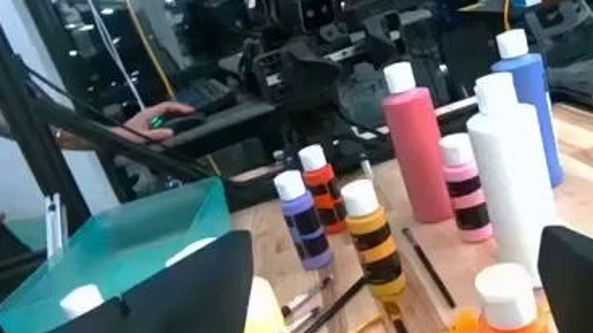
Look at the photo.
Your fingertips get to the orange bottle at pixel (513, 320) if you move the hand 6.3 cm right, 10.4 cm down and 10.9 cm forward.
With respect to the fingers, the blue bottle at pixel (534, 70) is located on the right.
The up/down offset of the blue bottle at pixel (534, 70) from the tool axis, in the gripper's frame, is 4.3 cm down.
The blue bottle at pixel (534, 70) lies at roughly 50.8 cm from the camera.
